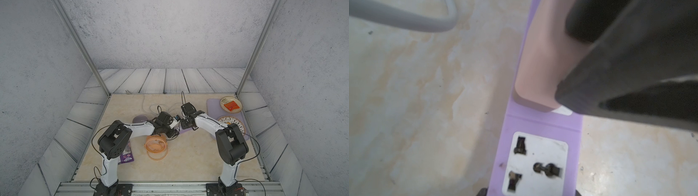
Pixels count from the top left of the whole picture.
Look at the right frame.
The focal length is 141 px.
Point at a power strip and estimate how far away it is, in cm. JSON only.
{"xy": [536, 123], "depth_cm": 7.6}
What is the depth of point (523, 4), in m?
0.135
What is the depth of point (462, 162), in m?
0.099
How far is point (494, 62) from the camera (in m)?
0.118
